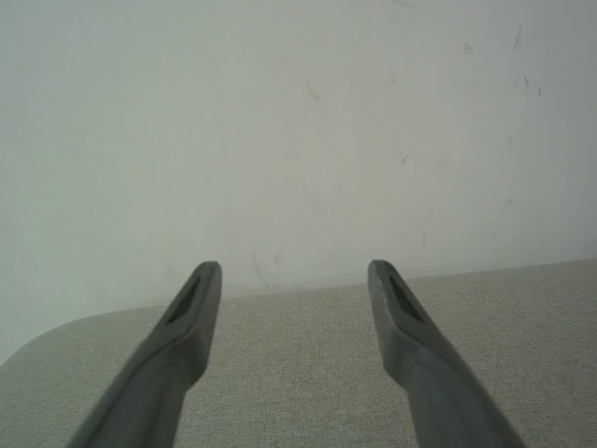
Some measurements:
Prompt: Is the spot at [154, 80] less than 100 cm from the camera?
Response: Yes

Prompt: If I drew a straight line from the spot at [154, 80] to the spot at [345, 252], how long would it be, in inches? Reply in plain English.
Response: The distance from the spot at [154, 80] to the spot at [345, 252] is 14.6 in.

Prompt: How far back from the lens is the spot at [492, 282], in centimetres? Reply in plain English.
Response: From where the picture was taken, the spot at [492, 282] is about 38.0 cm away.

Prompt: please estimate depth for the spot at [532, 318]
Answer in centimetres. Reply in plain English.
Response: Relative to the camera, the spot at [532, 318] sits at a depth of 31.5 cm.

